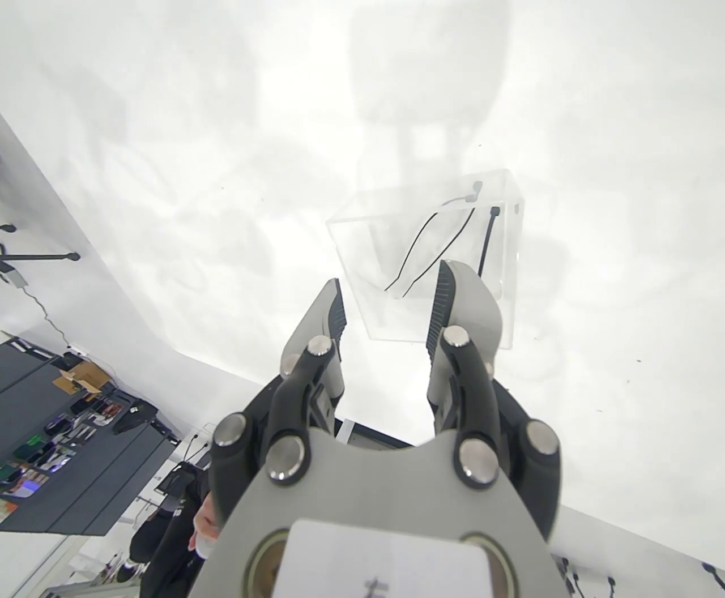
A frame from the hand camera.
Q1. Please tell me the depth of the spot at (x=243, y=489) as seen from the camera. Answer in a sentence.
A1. From the lens, the spot at (x=243, y=489) is about 61 millimetres away.

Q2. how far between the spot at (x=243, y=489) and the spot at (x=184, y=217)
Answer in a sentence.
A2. From the spot at (x=243, y=489) to the spot at (x=184, y=217) it is 237 millimetres.

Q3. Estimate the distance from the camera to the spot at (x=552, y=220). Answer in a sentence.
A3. The spot at (x=552, y=220) lies at roughly 140 millimetres from the camera.

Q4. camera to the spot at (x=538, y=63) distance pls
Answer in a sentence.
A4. The spot at (x=538, y=63) lies at roughly 106 millimetres from the camera.

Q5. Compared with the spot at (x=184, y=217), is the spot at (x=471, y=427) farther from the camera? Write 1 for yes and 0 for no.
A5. 0

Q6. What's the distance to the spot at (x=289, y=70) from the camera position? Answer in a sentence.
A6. The range from the camera to the spot at (x=289, y=70) is 133 millimetres.

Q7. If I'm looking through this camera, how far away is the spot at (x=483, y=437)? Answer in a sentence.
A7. From the lens, the spot at (x=483, y=437) is about 61 millimetres away.

